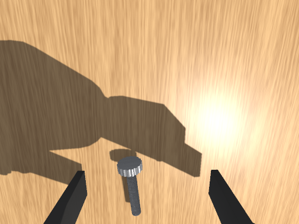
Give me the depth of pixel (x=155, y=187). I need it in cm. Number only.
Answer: 17.0
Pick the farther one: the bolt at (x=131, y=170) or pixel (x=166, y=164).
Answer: pixel (x=166, y=164)
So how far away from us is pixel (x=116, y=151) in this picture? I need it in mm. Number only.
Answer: 156
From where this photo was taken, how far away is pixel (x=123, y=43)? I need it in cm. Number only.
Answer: 13.1
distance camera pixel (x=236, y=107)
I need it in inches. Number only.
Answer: 6.1
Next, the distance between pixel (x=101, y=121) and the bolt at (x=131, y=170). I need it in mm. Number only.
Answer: 42
